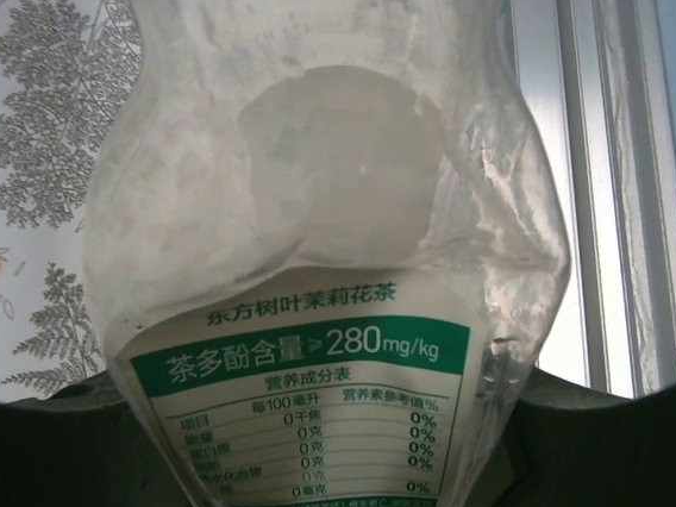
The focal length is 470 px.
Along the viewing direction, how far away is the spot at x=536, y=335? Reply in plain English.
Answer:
Depth: 20.4 centimeters.
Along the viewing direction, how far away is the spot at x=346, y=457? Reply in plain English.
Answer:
Depth: 6.7 centimeters.
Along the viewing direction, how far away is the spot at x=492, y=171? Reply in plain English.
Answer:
Depth: 21.2 centimeters.
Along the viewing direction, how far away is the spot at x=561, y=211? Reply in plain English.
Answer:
Depth: 21.1 centimeters.
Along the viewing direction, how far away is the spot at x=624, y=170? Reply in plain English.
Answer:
Depth: 21.6 centimeters.
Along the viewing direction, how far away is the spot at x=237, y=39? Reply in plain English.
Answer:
Depth: 22.0 centimeters.
